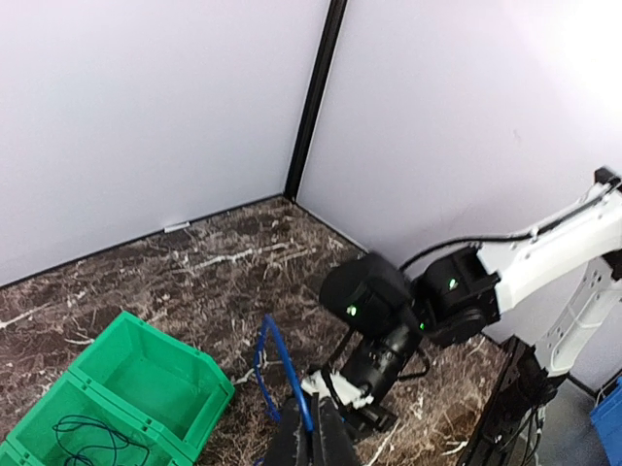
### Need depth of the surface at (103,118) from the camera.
about 48.3 cm

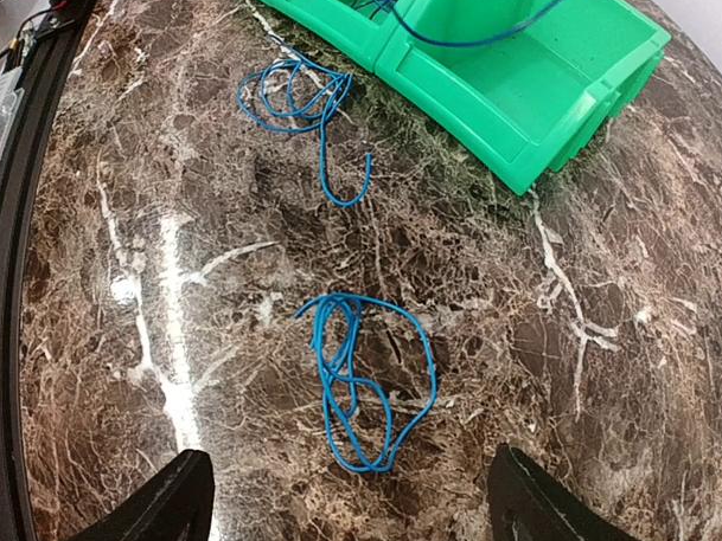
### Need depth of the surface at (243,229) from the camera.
about 22.1 cm

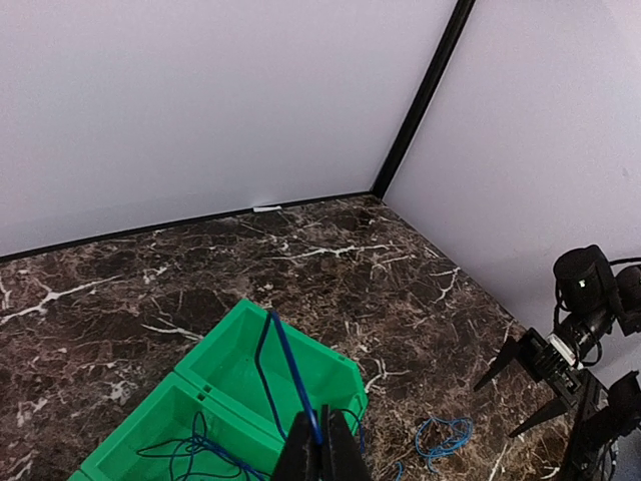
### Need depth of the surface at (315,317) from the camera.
about 48.5 cm

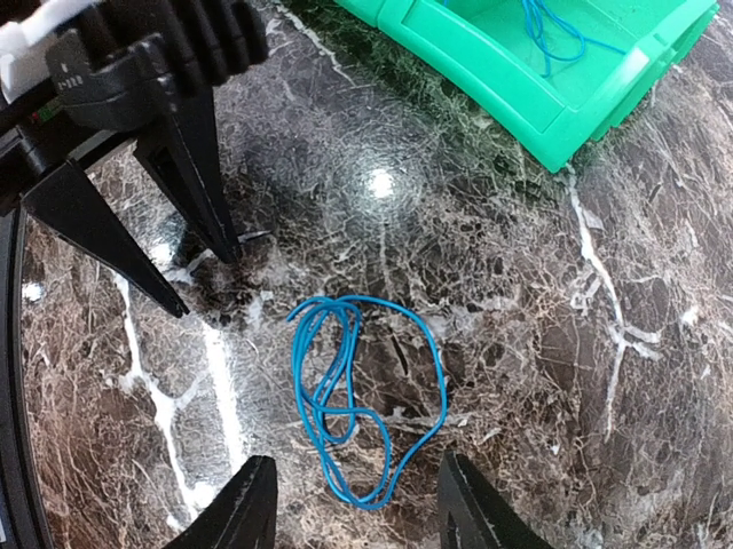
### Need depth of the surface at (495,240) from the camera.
about 17.1 cm

